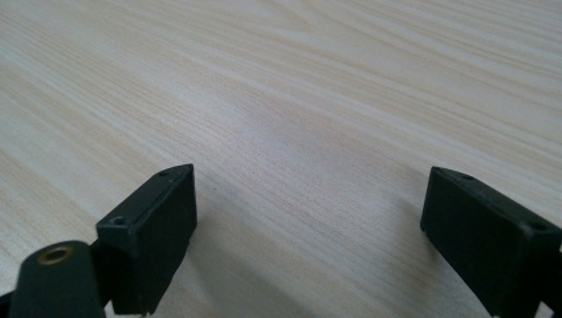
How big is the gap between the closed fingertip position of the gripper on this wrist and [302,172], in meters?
0.002

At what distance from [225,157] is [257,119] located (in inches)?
0.87

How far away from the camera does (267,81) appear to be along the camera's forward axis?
13.7 centimetres

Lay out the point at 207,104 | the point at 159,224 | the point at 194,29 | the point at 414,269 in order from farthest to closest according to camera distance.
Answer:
the point at 194,29, the point at 207,104, the point at 414,269, the point at 159,224

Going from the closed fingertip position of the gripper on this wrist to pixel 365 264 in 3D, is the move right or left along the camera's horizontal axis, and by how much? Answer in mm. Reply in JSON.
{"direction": "right", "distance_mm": 20}

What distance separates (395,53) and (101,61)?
0.149 metres

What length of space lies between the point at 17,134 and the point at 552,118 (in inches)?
9.13

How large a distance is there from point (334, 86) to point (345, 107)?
0.013 meters

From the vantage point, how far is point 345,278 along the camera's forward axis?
9.6 cm

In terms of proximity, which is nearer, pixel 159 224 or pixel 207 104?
pixel 159 224

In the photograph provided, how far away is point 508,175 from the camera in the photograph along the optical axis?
0.112 m

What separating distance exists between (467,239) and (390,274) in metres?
0.036

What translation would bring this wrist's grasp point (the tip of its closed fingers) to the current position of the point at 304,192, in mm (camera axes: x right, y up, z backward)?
(0, -6, 2)

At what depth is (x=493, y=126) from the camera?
0.123 m

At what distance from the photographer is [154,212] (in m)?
0.066

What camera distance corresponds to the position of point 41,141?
122 mm

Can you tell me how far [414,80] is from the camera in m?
0.137

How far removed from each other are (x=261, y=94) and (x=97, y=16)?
112 mm

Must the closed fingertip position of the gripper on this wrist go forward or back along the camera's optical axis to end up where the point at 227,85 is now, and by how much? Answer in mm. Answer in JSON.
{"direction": "forward", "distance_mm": 23}

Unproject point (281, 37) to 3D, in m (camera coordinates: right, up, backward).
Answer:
(0.001, 0.064, -0.152)

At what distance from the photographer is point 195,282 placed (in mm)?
96

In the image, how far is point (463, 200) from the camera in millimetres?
69

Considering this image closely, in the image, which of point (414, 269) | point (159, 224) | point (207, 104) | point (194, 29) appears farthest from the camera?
point (194, 29)

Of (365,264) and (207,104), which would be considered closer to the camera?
(365,264)

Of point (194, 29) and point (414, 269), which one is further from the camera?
point (194, 29)

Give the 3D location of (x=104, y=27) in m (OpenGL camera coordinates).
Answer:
(-0.097, 0.072, -0.157)

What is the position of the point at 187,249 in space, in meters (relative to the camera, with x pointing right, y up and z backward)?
(-0.033, -0.032, -0.102)
